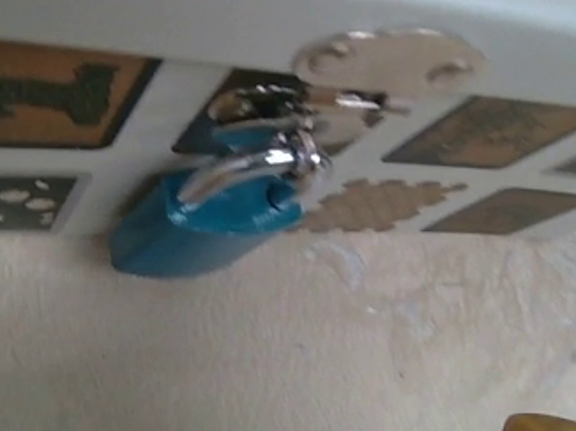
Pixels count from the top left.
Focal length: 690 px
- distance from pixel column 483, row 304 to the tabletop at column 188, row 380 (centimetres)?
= 7.8
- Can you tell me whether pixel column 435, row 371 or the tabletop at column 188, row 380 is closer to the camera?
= tabletop at column 188, row 380
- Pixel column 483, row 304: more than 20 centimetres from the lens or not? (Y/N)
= N
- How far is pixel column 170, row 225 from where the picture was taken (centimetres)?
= 10.2
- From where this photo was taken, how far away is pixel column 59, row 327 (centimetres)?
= 11.9
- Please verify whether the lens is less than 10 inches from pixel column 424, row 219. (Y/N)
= Y
